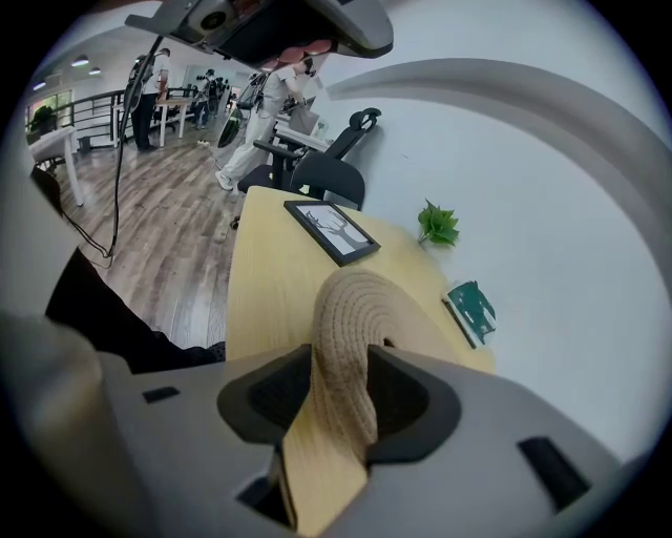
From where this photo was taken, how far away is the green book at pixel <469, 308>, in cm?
Approximately 33.3 centimeters.

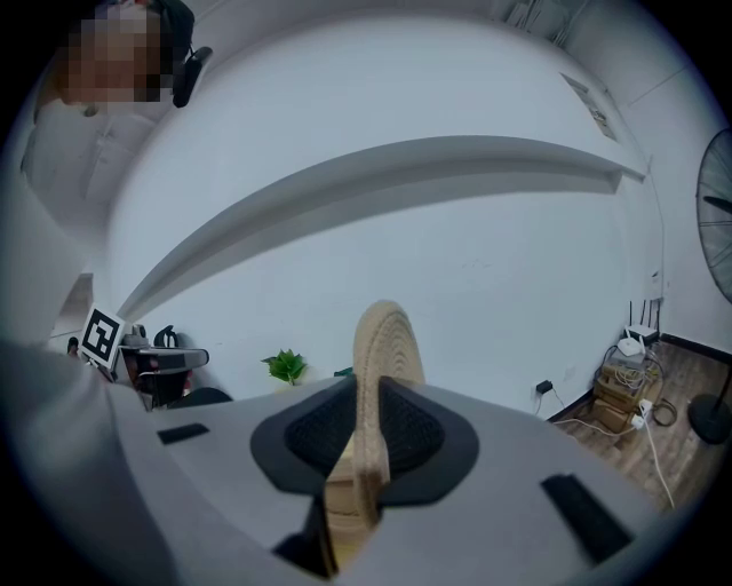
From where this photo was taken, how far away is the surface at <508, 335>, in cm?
Approximately 60.2 centimeters.

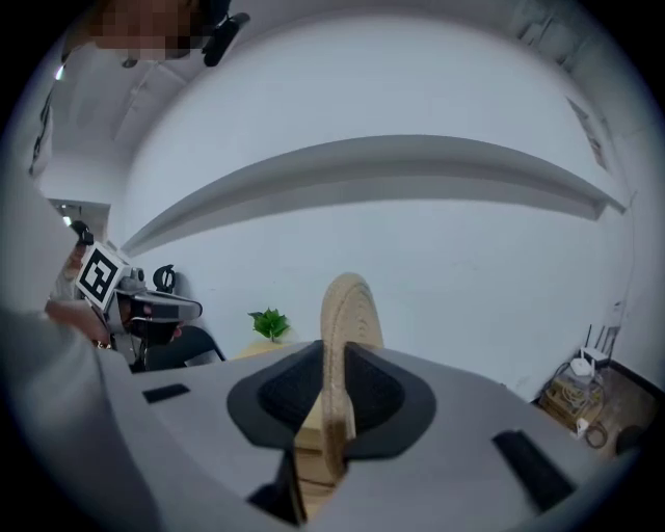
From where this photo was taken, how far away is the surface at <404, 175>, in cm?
Approximately 54.0 centimeters.

